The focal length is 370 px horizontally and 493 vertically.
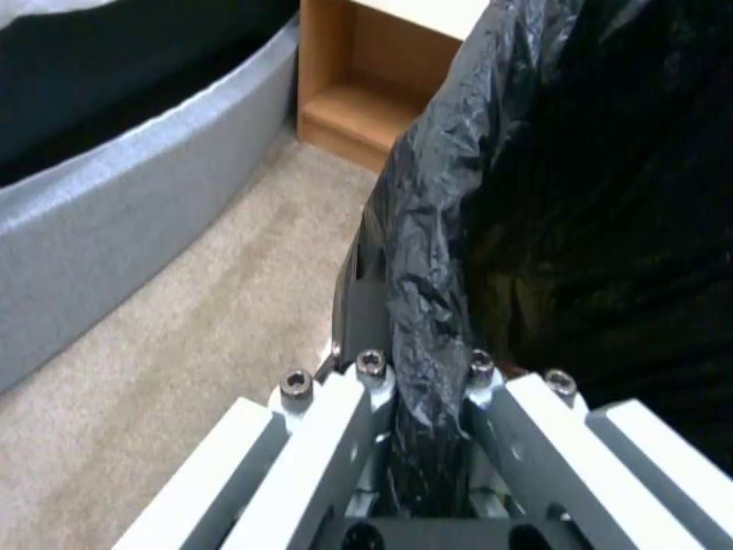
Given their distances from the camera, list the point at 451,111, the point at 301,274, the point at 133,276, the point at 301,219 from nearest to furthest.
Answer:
1. the point at 451,111
2. the point at 133,276
3. the point at 301,274
4. the point at 301,219

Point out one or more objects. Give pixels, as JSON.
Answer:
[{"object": "crinkly bag", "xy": [427, 252]}]

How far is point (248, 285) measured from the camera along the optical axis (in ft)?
2.13

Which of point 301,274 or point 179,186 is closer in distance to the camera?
point 179,186

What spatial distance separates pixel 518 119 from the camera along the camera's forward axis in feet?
0.50

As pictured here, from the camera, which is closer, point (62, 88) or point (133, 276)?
point (62, 88)

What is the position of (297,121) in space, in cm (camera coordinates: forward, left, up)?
(95.3, 17.6, 29.3)

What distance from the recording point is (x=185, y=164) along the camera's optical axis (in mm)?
593

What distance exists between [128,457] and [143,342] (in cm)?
13.8

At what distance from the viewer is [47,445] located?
1.482 feet

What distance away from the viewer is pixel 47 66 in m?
0.43

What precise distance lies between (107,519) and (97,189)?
0.30m

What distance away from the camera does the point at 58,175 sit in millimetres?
456

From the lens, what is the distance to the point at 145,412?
49.4cm

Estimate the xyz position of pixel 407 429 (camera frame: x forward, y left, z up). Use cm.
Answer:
(9.5, -1.0, -3.0)

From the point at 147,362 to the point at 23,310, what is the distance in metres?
0.15

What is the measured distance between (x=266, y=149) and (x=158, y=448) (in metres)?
0.54

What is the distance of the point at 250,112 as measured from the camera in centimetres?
71.9
